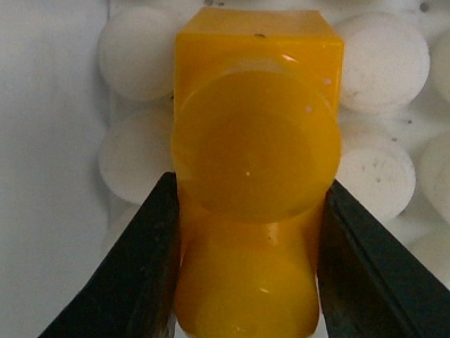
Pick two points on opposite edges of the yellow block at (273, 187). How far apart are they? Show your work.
Actual size ≈ 2.7 cm
Opposite edges: (179, 186), (329, 188)
Size in pixels = √((329 - 179)² + (188 - 186)²) = 150 px
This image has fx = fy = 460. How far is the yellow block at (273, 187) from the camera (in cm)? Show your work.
Depth = focal length · actual size / size in pixels = 460 · 2.7 / 150 = 8.3 cm
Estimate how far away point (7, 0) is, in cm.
16.3
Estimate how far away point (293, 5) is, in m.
0.137
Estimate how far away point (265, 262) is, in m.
0.081
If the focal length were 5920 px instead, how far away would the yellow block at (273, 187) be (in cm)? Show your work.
Depth = focal length · actual size / size in pixels = 5920 · 2.7 / 150 = 106.6 cm
